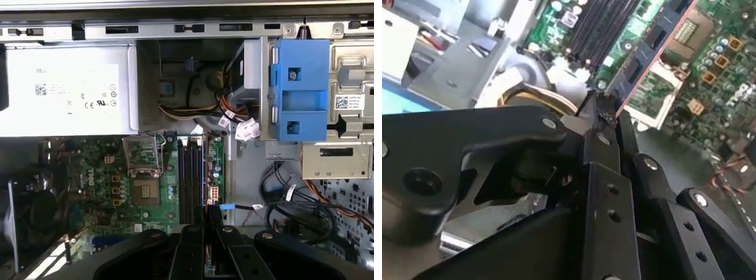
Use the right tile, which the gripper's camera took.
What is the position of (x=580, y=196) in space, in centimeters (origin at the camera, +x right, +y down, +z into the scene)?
(0.3, 1.4, 9.2)

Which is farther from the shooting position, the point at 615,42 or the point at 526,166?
the point at 615,42

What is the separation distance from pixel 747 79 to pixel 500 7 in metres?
0.241

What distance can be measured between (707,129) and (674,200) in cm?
28.4

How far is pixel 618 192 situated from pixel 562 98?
265mm

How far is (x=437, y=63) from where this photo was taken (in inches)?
9.05

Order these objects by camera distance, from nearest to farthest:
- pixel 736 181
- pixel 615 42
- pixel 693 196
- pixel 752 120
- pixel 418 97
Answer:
pixel 693 196
pixel 418 97
pixel 615 42
pixel 736 181
pixel 752 120

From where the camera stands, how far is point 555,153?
0.363 ft

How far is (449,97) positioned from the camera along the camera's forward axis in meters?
0.208

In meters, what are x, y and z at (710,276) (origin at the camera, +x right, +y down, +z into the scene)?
(0.030, 0.029, 0.075)

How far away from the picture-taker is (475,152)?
0.088 meters

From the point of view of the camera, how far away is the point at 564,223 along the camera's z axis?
8.5cm

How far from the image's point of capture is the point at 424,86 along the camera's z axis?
20.2 centimetres

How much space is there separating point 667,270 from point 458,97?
0.543ft

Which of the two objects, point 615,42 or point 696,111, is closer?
point 615,42

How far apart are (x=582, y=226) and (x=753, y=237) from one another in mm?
257

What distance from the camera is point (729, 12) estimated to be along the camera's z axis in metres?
0.310

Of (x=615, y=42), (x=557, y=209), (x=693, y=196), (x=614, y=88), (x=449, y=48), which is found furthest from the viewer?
(x=615, y=42)

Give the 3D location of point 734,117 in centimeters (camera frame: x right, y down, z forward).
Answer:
(16.9, -2.4, 36.1)

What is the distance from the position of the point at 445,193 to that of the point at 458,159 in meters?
0.011

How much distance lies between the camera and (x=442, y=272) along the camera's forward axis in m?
0.062

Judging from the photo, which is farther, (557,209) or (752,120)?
(752,120)

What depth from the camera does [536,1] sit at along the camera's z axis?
1.048 ft
